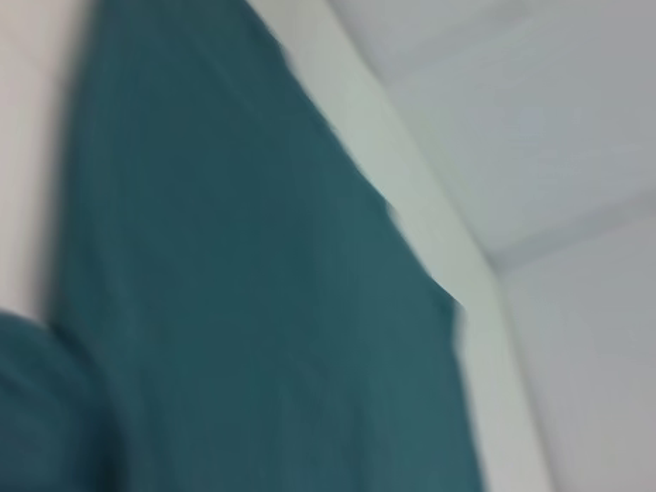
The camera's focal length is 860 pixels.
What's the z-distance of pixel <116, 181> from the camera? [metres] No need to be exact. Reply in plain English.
Relative to the camera, pixel <116, 181> sits at a depth of 0.39m.
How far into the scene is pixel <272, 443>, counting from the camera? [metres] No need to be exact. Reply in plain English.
Relative to the camera, pixel <272, 443> sits at a depth of 0.43m.
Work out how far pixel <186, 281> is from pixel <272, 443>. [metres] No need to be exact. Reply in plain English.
The real-world distance between pixel <186, 281> and pixel <272, 443> is approximately 0.09m.
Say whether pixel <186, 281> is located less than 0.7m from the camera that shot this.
Yes.
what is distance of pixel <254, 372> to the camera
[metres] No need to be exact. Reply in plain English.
The camera is separated from pixel <254, 372> by 0.44m.
